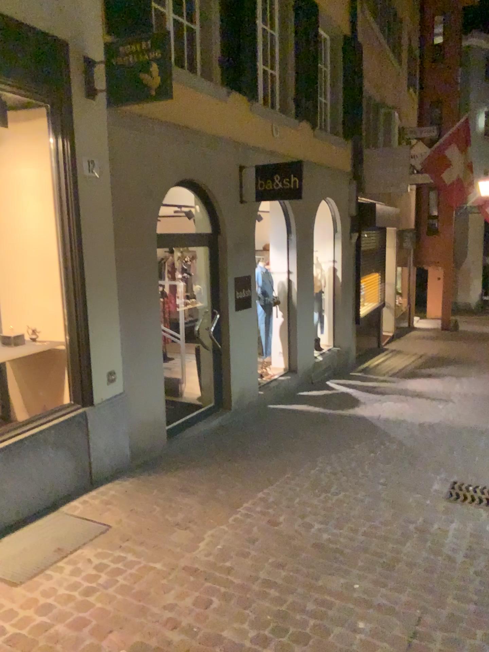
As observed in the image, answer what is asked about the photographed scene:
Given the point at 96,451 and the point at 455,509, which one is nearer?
the point at 455,509

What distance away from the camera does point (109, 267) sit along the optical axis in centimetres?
440

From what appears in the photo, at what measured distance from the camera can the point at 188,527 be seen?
356 centimetres

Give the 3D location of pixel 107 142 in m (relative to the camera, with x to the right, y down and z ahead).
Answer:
(-1.09, -1.41, 4.33)

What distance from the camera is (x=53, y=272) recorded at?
13.7 feet

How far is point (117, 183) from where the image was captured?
178 inches

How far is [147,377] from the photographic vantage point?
16.0 feet

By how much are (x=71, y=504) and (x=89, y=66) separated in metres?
3.24

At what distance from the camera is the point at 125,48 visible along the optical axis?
4004mm

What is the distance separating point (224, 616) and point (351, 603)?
661mm

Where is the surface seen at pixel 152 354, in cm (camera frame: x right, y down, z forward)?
(-82, 32, 491)

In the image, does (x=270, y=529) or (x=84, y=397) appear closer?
(x=270, y=529)

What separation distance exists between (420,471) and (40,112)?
13.8 ft

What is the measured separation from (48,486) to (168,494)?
866mm

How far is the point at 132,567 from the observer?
3.05 metres

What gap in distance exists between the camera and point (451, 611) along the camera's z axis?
272 cm

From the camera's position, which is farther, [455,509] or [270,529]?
[455,509]

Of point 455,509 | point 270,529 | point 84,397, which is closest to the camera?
point 270,529

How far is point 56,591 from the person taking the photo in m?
2.82

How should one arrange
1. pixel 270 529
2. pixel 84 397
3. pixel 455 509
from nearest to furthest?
pixel 270 529
pixel 455 509
pixel 84 397

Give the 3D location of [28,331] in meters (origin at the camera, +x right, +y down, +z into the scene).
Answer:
(-1.71, 0.10, 4.29)

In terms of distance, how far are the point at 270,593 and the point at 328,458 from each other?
7.20 ft

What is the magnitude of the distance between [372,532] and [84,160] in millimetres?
3369
